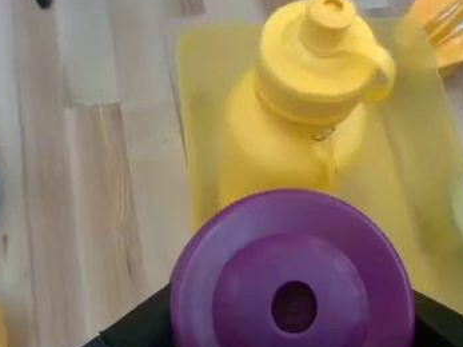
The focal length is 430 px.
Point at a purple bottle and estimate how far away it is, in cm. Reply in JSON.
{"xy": [292, 299], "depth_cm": 7.1}
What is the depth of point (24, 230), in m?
0.311
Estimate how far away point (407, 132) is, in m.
0.357
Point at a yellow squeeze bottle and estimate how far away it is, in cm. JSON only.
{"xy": [295, 108], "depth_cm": 16.4}
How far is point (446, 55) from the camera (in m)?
0.341
